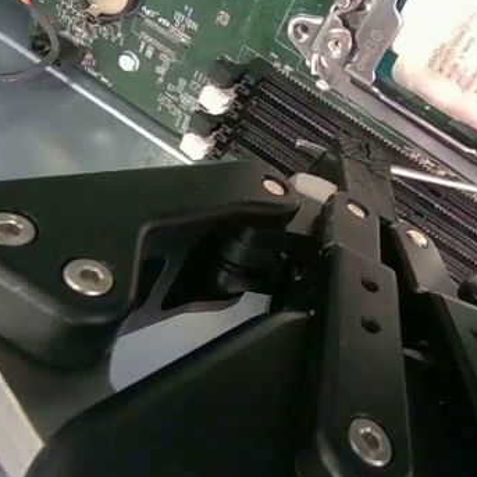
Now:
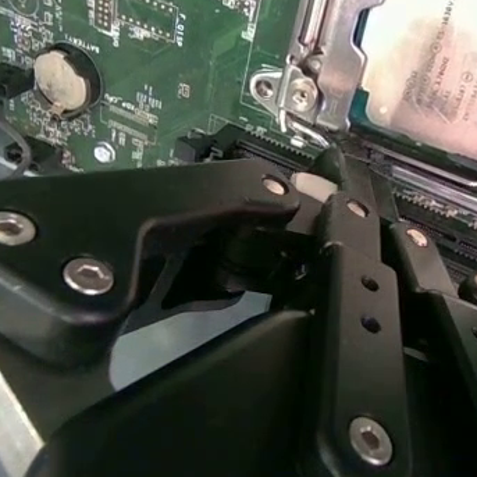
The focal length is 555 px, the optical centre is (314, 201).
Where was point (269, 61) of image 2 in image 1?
[311, 8]
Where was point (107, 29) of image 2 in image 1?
out of view
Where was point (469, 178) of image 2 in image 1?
[465, 144]
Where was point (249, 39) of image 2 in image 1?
out of view
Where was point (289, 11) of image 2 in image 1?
out of view
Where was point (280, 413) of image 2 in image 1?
on the gripper
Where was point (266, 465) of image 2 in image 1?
on the gripper
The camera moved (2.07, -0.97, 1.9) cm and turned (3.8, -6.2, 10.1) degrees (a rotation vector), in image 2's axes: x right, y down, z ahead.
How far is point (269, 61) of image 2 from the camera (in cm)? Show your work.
Match in image 1: (311, 8)
Lens distortion: small
Corrected for the turn = (311, 8) rotated by (-3.8, 6.2, -10.1) degrees = (340, 46)
Disparity in x = 340 - 269 = 71 px
Pixels from centre = 340 - 314 = 26 px
Depth = (focal length * move right - pixels from centre * move ahead) / disparity = (555 * 2.07 - 26 * 1.9) / 71 = (1148.85 - 49.4) / 71 = 1099.45 / 71 = 15.5 cm
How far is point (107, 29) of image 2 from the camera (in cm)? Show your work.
Match in image 1: out of view, so can't triangulate
Estimated depth ≈ 16.6 cm
